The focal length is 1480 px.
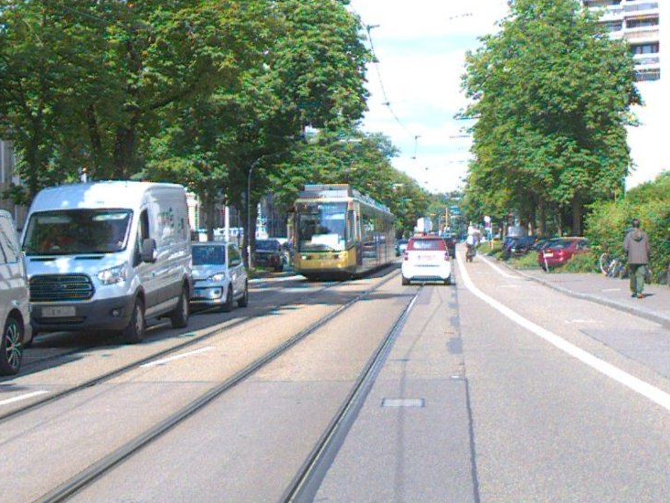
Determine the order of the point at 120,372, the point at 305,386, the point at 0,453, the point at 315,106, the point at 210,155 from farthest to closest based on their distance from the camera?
the point at 315,106, the point at 210,155, the point at 120,372, the point at 305,386, the point at 0,453

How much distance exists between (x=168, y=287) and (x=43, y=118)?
13687 millimetres

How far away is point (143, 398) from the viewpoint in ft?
47.3

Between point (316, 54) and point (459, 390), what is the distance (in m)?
58.9

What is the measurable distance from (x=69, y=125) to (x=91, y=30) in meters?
6.55

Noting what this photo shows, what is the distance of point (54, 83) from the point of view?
1437 inches

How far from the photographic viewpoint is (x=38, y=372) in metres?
17.8

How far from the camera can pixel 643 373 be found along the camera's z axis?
1623 cm

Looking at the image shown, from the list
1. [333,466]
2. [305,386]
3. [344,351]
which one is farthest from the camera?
[344,351]

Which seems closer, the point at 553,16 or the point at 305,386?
the point at 305,386

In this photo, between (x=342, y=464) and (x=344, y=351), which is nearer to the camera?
(x=342, y=464)

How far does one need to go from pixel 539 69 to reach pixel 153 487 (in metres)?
64.2

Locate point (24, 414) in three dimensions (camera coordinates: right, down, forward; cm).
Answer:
(-279, 140, 1335)

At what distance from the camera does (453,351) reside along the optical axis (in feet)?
64.0

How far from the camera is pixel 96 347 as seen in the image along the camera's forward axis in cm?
2180

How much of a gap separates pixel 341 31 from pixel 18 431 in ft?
194

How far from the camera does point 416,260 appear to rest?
46.7m

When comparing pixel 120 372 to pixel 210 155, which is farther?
pixel 210 155

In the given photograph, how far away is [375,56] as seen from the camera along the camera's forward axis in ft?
258

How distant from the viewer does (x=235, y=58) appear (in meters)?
42.0

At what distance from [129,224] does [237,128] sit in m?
52.2

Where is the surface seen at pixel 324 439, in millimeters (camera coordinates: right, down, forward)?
(-78, 1355, 11214)

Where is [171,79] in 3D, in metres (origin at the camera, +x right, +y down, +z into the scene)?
(-4.79, -4.81, 43.26)
